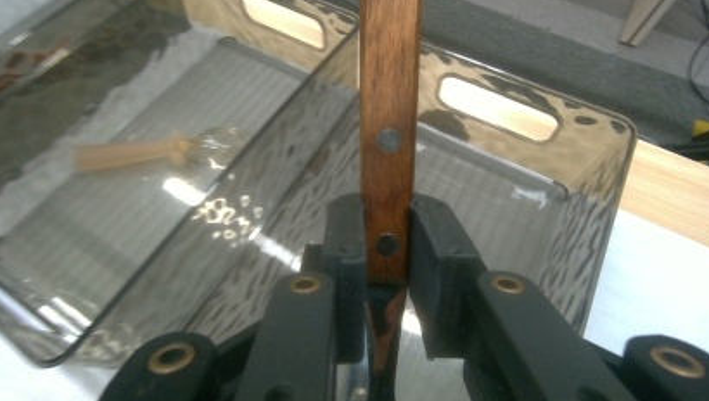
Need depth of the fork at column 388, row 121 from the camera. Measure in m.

0.081 meters.

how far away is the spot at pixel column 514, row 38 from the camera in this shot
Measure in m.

1.405 meters.

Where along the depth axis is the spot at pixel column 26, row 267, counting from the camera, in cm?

25.2 centimeters.

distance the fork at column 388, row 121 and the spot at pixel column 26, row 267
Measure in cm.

29.4 centimeters.

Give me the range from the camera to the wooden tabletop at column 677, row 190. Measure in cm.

29.9 centimeters.

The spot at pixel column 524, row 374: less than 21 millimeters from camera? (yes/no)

No.

